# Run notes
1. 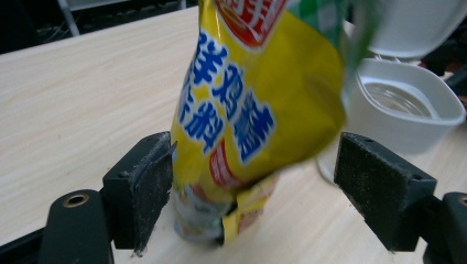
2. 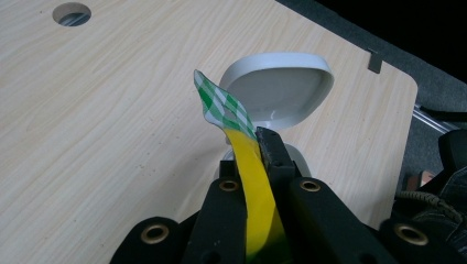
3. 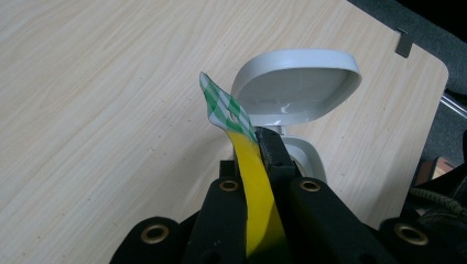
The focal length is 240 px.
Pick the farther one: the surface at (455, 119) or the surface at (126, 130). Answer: the surface at (455, 119)
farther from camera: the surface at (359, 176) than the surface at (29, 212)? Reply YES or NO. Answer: YES
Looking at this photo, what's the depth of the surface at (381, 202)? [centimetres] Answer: 29.5 cm
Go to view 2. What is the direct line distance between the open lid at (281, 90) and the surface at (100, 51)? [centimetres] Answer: 27.8 cm
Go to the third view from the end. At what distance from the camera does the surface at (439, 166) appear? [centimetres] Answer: 27.0 cm
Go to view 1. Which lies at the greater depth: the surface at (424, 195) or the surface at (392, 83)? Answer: the surface at (392, 83)
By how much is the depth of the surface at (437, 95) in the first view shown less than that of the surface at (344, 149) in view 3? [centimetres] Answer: 11.2 cm
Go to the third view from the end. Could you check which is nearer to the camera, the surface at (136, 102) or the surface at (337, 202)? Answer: the surface at (337, 202)
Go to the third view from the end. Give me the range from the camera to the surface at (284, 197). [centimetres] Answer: 22.8 cm
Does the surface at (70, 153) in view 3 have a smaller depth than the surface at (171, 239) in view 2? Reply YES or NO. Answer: NO
